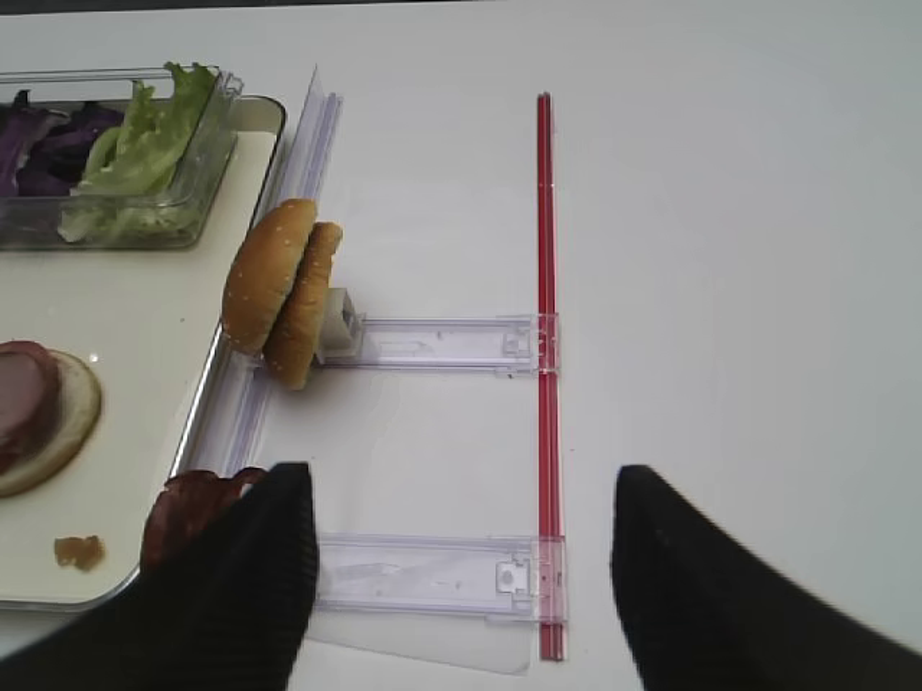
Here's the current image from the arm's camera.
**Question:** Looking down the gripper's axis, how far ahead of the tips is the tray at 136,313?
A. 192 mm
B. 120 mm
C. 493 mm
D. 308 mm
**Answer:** D

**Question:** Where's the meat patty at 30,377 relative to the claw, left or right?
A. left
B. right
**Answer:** A

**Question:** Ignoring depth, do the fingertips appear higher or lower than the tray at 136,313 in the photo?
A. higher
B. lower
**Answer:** B

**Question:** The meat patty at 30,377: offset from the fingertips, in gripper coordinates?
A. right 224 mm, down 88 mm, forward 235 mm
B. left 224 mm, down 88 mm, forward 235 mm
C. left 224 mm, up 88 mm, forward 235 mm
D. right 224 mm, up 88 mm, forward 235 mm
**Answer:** B

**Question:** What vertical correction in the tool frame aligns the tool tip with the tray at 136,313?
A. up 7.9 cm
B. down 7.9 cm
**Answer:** B

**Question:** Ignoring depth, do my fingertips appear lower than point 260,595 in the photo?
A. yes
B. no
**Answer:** B

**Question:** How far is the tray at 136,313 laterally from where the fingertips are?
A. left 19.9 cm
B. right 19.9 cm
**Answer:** A

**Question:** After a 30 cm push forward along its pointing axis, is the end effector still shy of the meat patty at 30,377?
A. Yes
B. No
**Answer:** B

